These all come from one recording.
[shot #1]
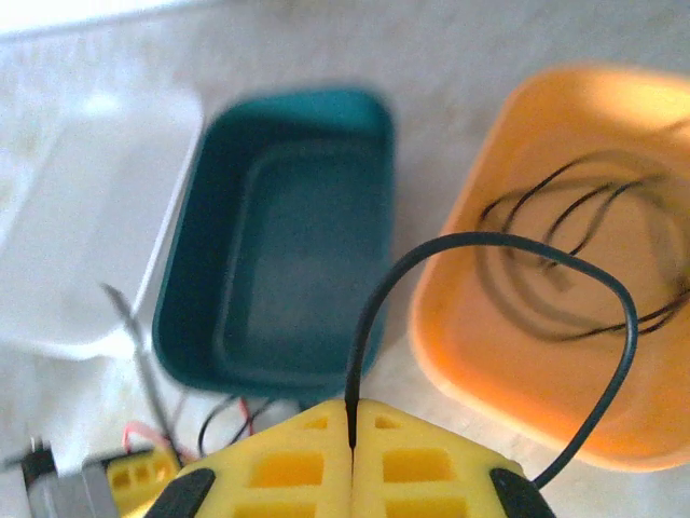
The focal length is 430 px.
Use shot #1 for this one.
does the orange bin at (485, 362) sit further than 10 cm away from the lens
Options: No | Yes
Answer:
Yes
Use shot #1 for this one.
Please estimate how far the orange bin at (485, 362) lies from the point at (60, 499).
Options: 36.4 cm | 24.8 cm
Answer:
24.8 cm
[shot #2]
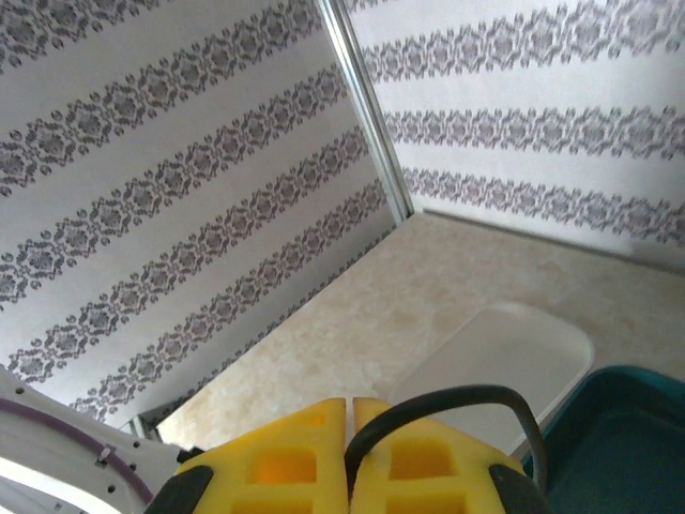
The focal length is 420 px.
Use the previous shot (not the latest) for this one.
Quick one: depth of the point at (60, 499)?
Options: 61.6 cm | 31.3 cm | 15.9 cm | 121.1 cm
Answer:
15.9 cm
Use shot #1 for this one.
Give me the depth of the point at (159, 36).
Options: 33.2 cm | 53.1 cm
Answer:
53.1 cm
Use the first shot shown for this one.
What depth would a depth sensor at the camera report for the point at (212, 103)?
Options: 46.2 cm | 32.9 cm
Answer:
46.2 cm
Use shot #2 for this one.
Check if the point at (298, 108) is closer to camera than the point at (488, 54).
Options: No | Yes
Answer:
No
